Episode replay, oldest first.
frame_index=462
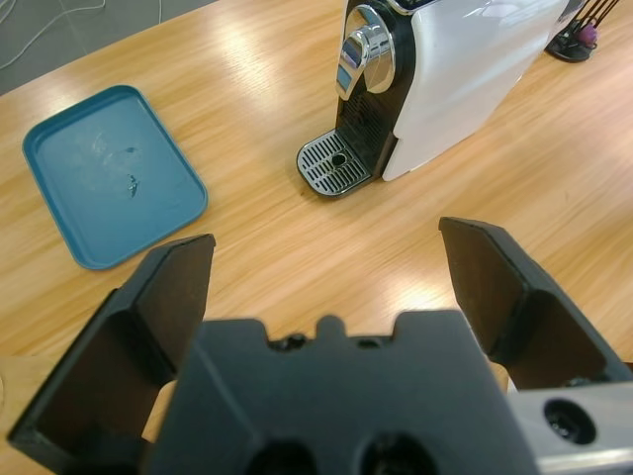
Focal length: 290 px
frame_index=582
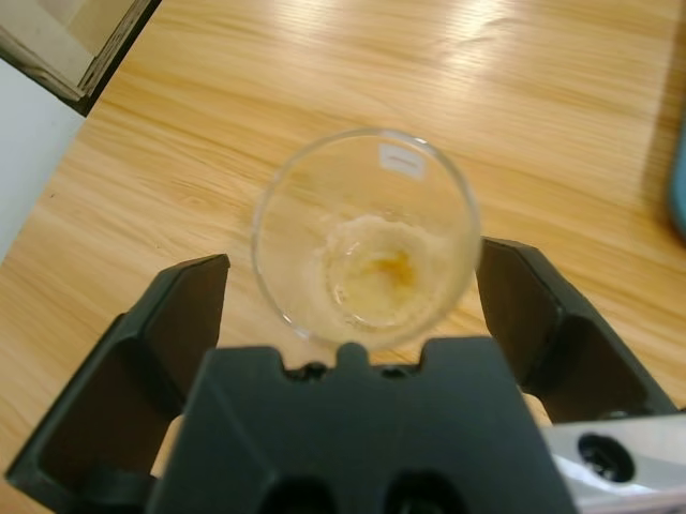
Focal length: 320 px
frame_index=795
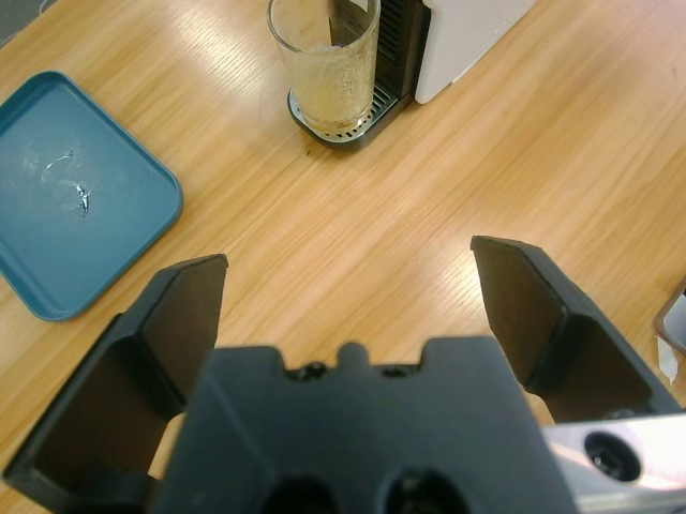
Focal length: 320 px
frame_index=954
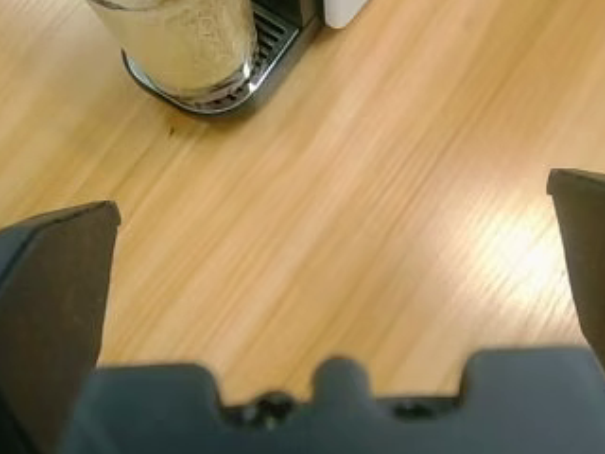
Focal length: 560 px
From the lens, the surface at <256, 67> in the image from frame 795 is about 31.9 cm away.
